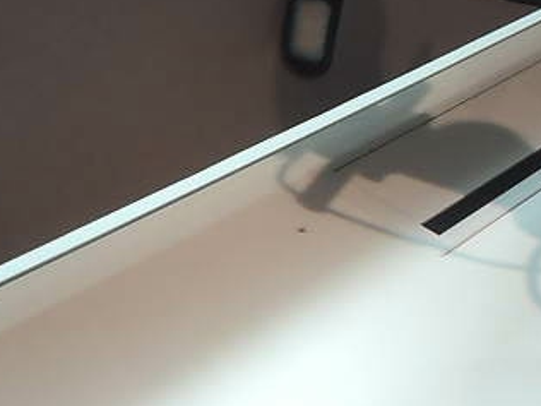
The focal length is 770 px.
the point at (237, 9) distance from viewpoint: 45.3 cm
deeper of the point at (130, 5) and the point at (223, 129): The point at (223, 129)
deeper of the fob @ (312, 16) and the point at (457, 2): The point at (457, 2)
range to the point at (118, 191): 46.0 cm
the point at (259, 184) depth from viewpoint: 52.4 cm
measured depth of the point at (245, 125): 50.5 cm
